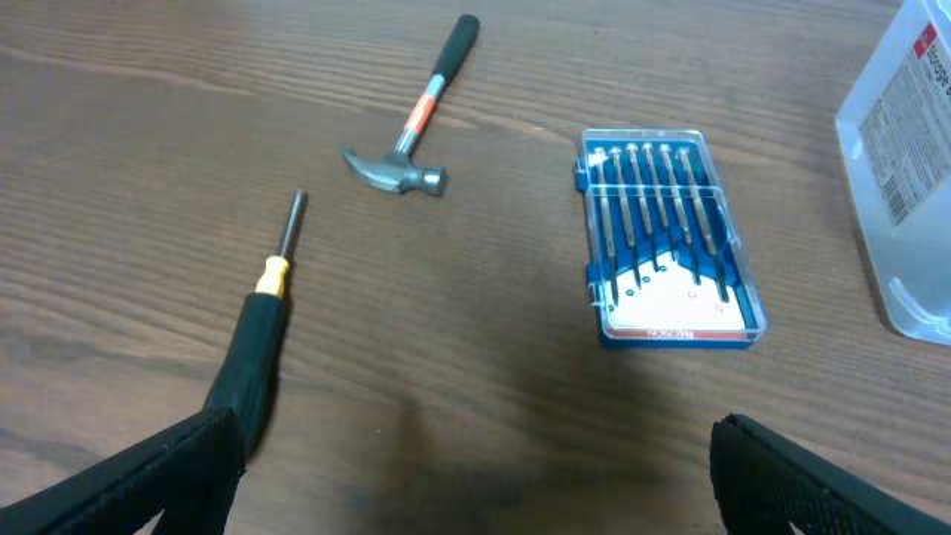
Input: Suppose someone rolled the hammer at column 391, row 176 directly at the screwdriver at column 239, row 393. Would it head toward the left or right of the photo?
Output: left
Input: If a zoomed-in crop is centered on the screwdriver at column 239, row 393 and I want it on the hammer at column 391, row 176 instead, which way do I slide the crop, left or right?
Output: right
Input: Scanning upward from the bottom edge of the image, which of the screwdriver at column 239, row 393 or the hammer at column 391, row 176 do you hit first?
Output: the screwdriver
